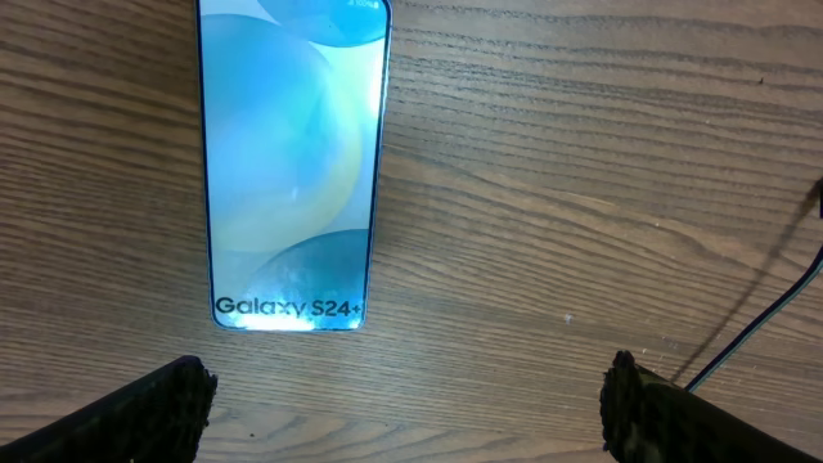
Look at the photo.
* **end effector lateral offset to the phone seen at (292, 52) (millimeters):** left by 47
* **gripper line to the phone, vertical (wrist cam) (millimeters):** up by 64
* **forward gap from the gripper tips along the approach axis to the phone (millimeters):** 110
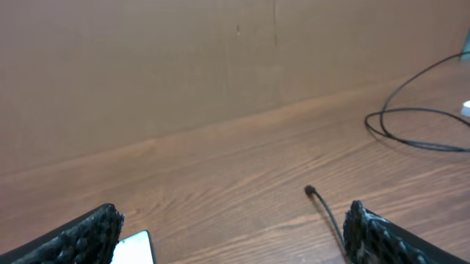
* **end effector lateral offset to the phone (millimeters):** left by 148
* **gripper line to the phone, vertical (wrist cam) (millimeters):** down by 232
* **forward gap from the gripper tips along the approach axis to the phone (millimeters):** 163
